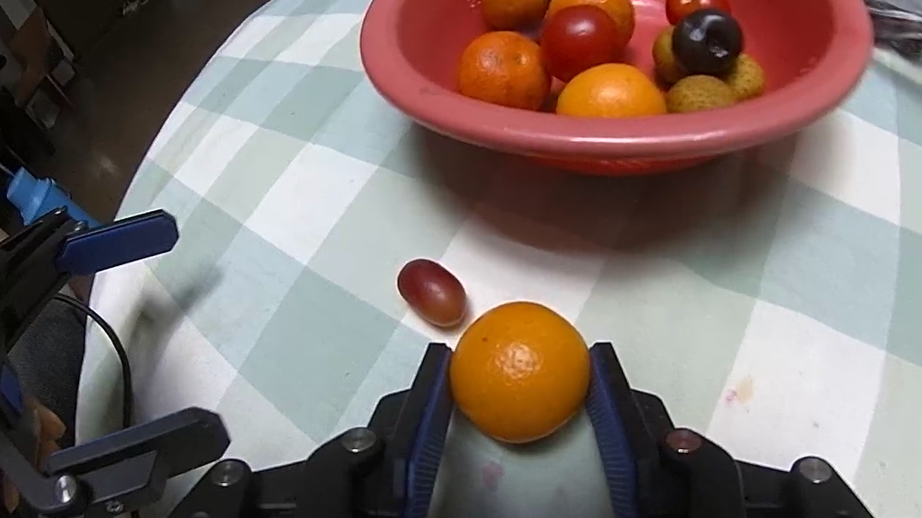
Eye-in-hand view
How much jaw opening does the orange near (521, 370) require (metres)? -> 0.036 m
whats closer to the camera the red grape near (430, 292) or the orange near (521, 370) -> the orange
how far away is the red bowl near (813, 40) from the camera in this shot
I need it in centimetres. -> 13.0 cm
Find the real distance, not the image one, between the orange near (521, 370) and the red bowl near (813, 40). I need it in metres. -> 0.153 m
